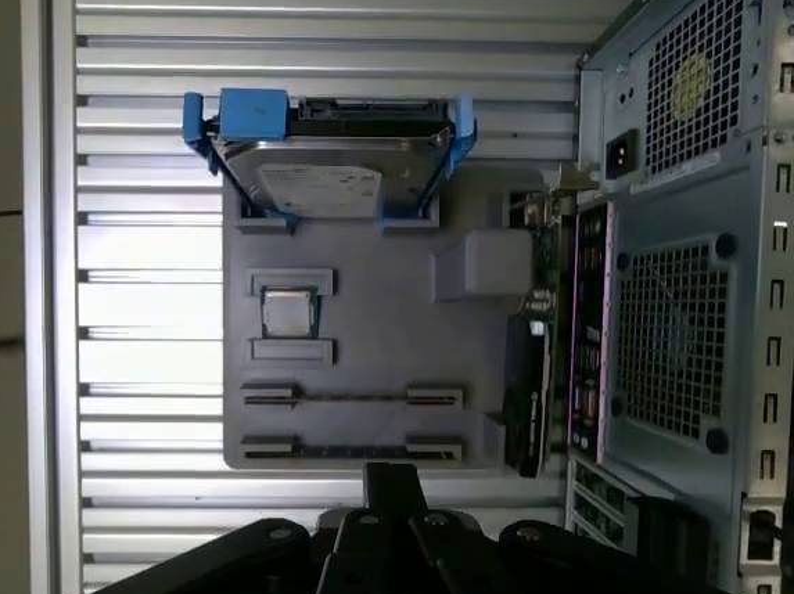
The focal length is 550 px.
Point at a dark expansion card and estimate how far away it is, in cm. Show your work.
Position in the image: (532, 395)
Opposite edges: (522, 475), (530, 310)
Span in pixels = sqrt((530 - 522)^2 + (475 - 310)^2) = 165 px
Real span: about 9.4 cm
Depth = focal length * real span / span in pixels = 550 * 9.4 / 165 = 31.3 cm
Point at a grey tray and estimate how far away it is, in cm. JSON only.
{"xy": [372, 333], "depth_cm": 37.0}
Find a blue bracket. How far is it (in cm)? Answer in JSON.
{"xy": [250, 111], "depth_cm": 21.4}
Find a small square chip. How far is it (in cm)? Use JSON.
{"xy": [290, 315], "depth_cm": 36.1}
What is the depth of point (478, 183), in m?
0.368
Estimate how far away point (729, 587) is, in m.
0.218
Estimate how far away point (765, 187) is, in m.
0.206
